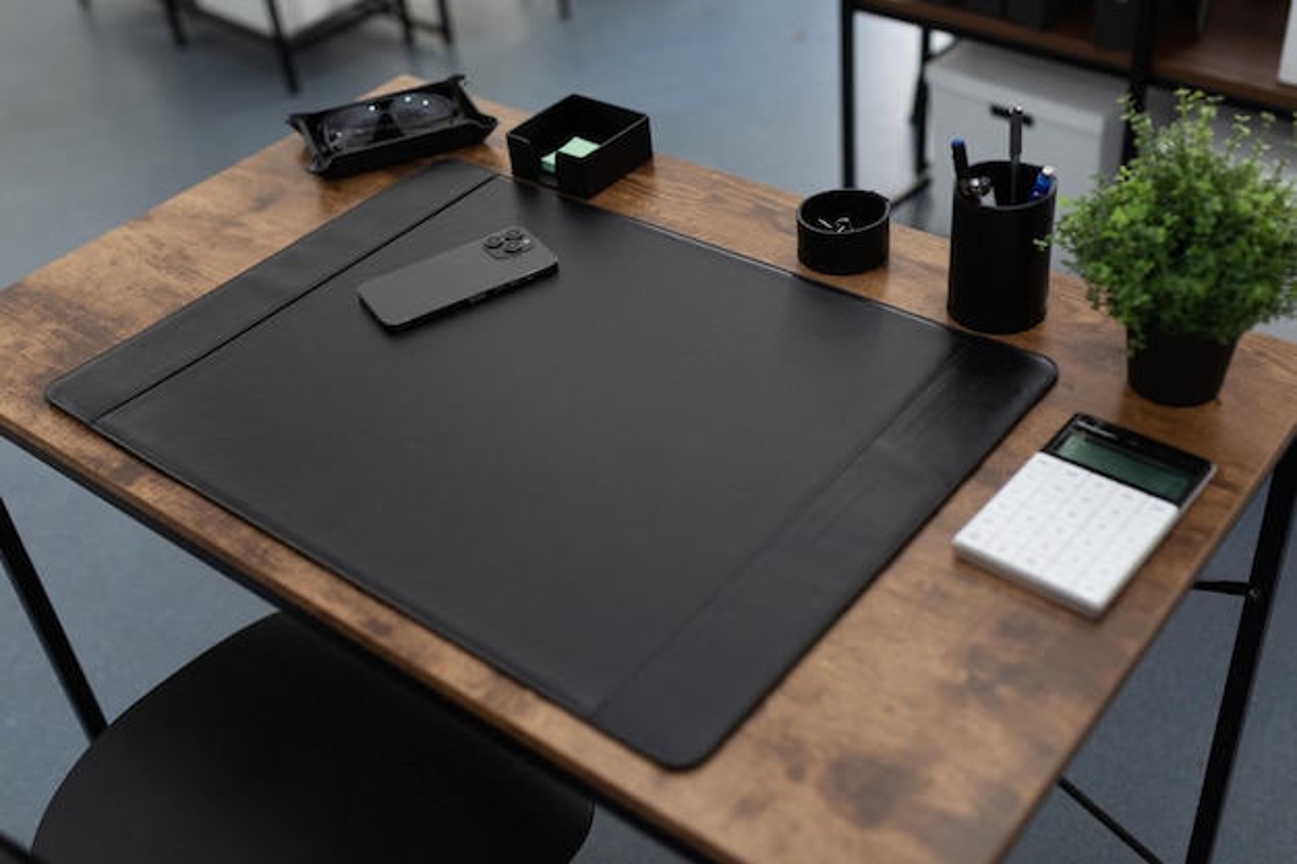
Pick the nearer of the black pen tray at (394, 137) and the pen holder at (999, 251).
The pen holder.
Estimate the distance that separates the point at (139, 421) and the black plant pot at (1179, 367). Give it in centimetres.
68.2 centimetres.
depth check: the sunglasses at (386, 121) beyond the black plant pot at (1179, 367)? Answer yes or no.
Yes.
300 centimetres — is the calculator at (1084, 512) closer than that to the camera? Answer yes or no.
Yes.
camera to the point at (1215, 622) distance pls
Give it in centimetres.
201.3 centimetres.
